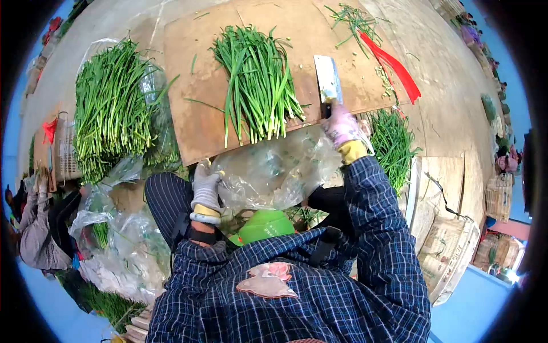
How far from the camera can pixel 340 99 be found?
0.46m

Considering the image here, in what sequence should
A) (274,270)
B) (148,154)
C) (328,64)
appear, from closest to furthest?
(274,270) → (328,64) → (148,154)

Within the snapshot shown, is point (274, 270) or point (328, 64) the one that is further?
point (328, 64)

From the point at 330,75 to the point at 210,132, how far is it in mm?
397

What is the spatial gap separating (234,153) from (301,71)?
36.1 cm

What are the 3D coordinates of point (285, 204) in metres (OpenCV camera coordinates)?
(0.048, 0.092, 0.516)

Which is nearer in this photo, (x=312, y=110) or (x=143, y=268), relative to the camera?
(x=312, y=110)

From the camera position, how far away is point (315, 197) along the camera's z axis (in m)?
0.65

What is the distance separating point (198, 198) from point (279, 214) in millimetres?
327

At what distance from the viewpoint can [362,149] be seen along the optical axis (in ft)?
1.16

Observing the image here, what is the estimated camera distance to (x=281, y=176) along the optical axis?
0.68 m

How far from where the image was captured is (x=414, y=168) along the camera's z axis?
2.909 ft

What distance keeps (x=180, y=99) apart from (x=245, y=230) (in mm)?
477

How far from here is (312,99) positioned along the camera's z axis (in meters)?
0.46

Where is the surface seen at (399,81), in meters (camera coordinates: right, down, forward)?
(0.510, -0.357, 0.471)

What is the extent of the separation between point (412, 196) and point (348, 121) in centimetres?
100.9

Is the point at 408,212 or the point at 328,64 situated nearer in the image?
the point at 328,64

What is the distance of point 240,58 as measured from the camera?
405 millimetres

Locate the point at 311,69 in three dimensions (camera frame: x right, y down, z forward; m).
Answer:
(0.129, -0.313, 0.450)

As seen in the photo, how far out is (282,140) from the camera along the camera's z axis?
2.297 feet

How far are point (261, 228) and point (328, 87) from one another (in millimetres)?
496

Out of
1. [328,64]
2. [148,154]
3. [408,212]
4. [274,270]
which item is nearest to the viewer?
[274,270]

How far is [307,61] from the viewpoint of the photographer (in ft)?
1.47
